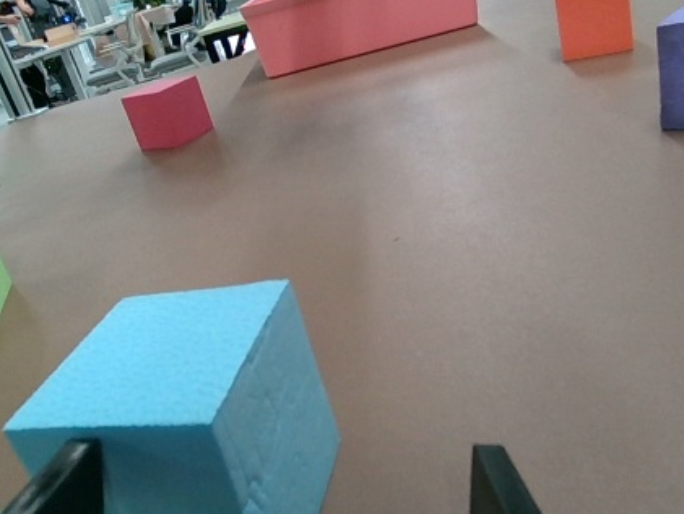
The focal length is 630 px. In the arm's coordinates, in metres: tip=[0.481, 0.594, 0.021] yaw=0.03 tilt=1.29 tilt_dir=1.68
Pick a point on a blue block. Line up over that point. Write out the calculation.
Blue block: at (197, 391)
Spot straight below the gripper: (292, 456)
Gap right in the picture ≈ -0.013 m
Gap up in the picture ≈ -0.009 m (as if seen from straight overhead; perspective puts the point's pixel above the landing spot)
Picture right, in the arm's axes = (cos(yaw), sin(yaw)) = (cos(0.03), sin(0.03)) = (1.000, 0.030)
Picture up, in the arm's axes = (-sin(yaw), cos(yaw)) = (-0.030, 1.000)
Move = gap right × picture right + gap up × picture up = -0.013 × (1.000, 0.030) + (-0.009) × (-0.030, 1.000) = (-0.013, -0.009) m
New position = tip + move = (0.481, 0.594) + (-0.013, -0.009) = (0.468, 0.585) m
Length of the move = √((-0.013)² + (-0.009)²) = 0.016 m
Lined up before moving (within 0.02 m)? 0.016 < 0.02, so yes
